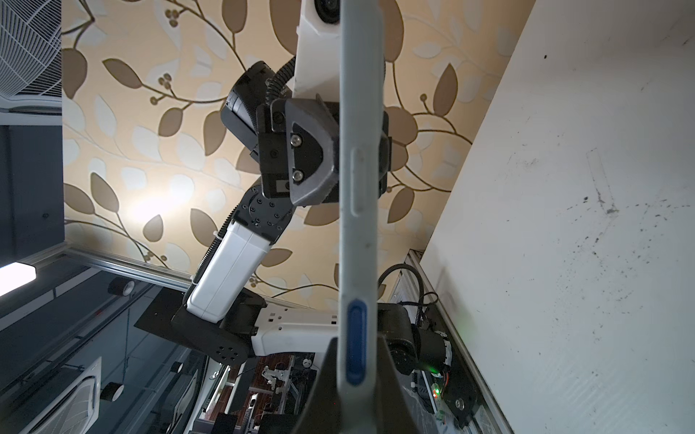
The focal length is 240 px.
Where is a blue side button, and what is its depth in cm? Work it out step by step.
Position in the image: (356, 337)
Endpoints: (355, 385), (357, 298)
Span in the image = sqrt((357 - 355)^2 + (385 - 298)^2) = 87 px
Real span: about 2.3 cm
Distance = focal length * real span / span in the image = 240 * 2.3 / 87 = 6.3 cm
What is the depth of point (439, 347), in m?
0.412
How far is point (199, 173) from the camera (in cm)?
61.9
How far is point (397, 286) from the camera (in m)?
0.723
